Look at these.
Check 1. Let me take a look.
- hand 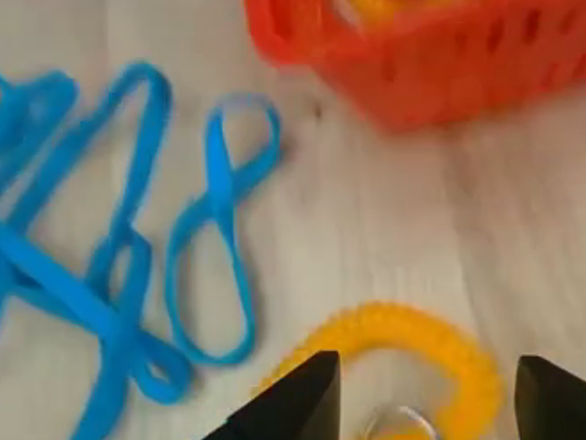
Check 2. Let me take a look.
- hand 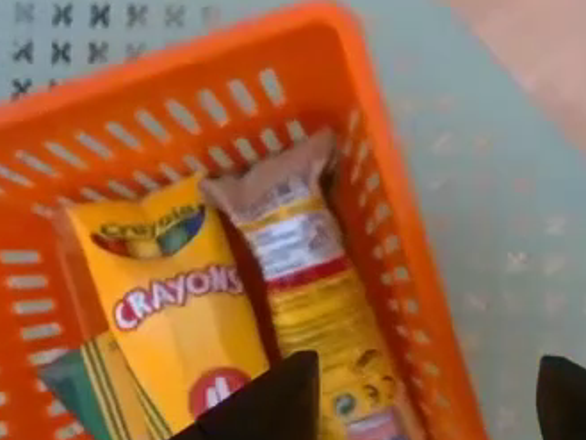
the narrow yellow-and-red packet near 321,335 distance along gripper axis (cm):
3
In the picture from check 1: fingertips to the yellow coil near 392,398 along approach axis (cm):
3
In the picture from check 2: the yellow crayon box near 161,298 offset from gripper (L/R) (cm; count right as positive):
-6
